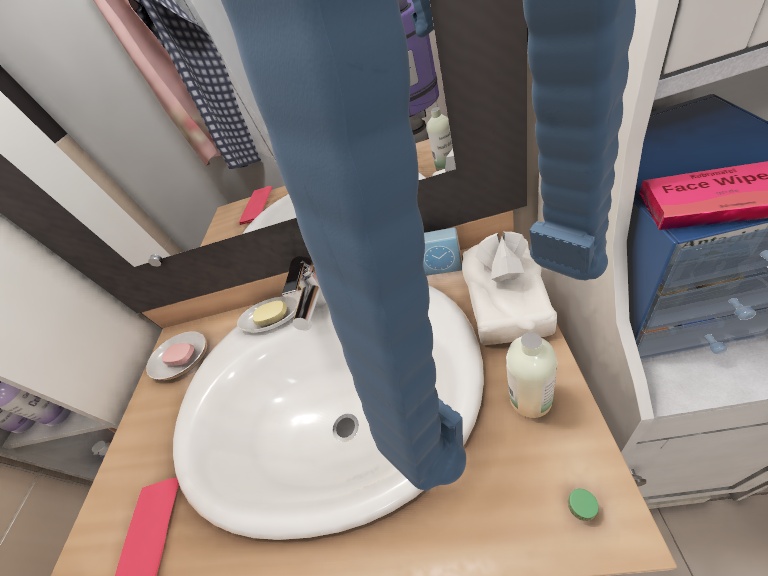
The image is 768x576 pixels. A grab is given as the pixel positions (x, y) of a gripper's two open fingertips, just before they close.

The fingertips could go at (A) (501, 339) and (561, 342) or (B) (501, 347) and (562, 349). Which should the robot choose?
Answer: B

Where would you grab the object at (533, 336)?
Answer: [[494, 362], [572, 355]]

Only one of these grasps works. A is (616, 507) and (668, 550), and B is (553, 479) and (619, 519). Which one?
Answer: B

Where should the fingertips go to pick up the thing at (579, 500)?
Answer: [[560, 489], [605, 524]]

